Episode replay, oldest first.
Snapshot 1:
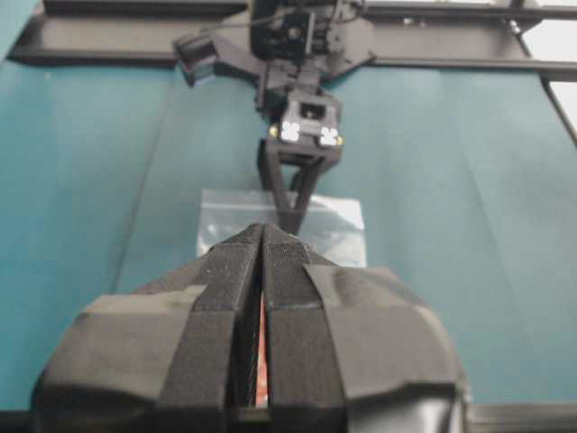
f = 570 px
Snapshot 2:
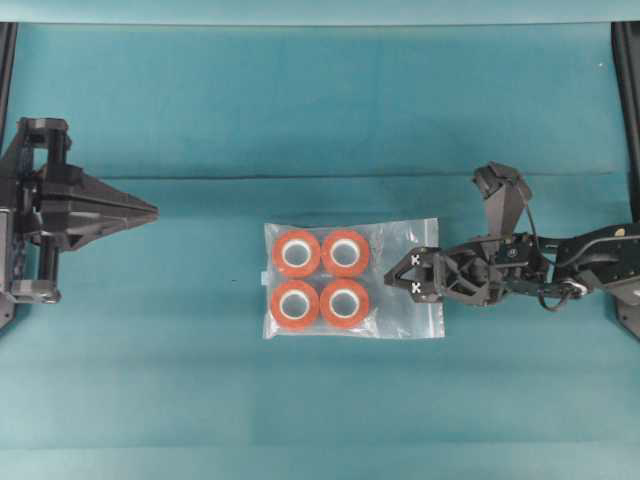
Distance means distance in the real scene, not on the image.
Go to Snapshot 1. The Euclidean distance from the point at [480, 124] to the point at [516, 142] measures 4 cm.
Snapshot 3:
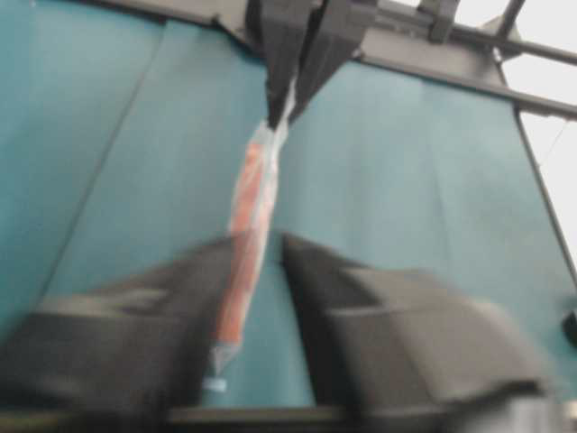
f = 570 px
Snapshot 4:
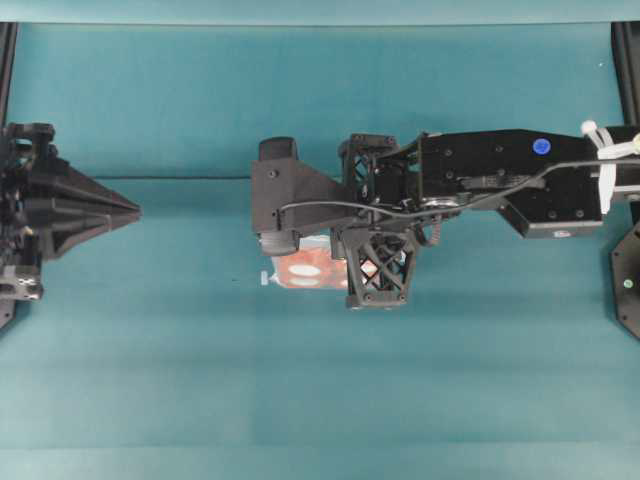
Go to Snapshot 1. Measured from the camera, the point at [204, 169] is 56 cm away.
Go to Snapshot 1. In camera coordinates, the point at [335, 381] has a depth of 7 cm.
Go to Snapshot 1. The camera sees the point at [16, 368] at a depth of 40 cm.
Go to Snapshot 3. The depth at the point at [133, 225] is 45 cm.
